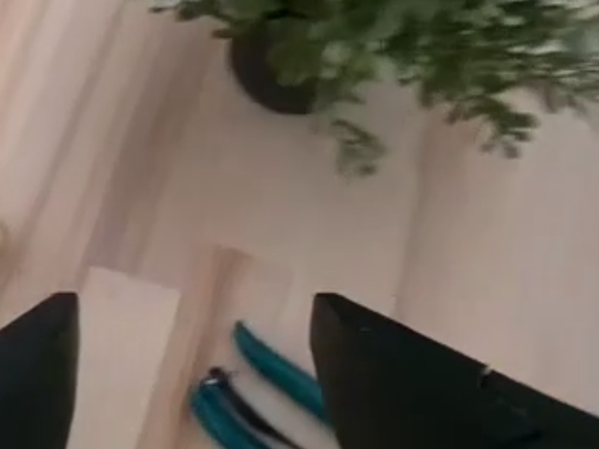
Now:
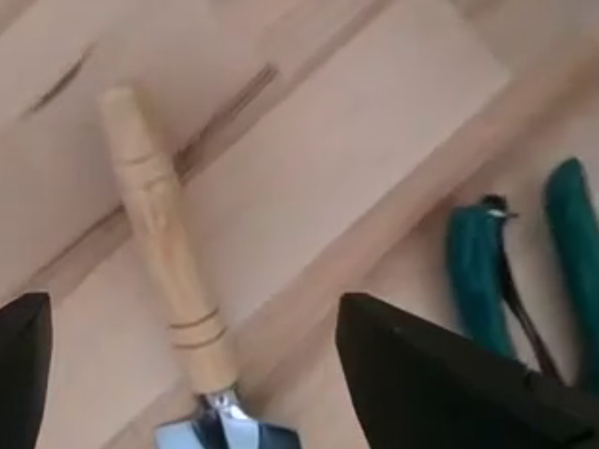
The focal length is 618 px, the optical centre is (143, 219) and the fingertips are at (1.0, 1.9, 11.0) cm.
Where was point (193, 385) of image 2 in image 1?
out of view
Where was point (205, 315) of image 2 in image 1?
out of view
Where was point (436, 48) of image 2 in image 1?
[124, 300]
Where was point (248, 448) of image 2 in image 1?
out of view
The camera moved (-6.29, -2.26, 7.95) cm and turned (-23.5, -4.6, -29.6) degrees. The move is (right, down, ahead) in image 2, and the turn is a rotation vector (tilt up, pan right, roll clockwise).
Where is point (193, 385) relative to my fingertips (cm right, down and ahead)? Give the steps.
Match in image 1: out of view, so can't triangulate
Estimated depth ≈ 18.4 cm
Right of the camera = (x - centre x) · depth / focal length = (193 - 143) · 18.4 / 618 = 1.5 cm
Down from the camera = (y - centre y) · depth / focal length = (385 - 219) · 18.4 / 618 = 4.9 cm
From the fingertips = (right, down, depth) - fingertips = (1.5, 4.9, 18.4) - (1.0, 1.9, 11.0) = (0.5, 3.0, 7.4) cm
Between the fingers? no
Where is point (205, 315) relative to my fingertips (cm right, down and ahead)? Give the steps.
Match in image 1: out of view, so can't triangulate
Estimated depth ≈ 17.7 cm
Right of the camera = (x - centre x) · depth / focal length = (205 - 143) · 17.7 / 618 = 1.8 cm
Down from the camera = (y - centre y) · depth / focal length = (315 - 219) · 17.7 / 618 = 2.7 cm
From the fingertips = (right, down, depth) - fingertips = (1.8, 2.7, 17.7) - (1.0, 1.9, 11.0) = (0.8, 0.8, 6.7) cm
Between the fingers? no
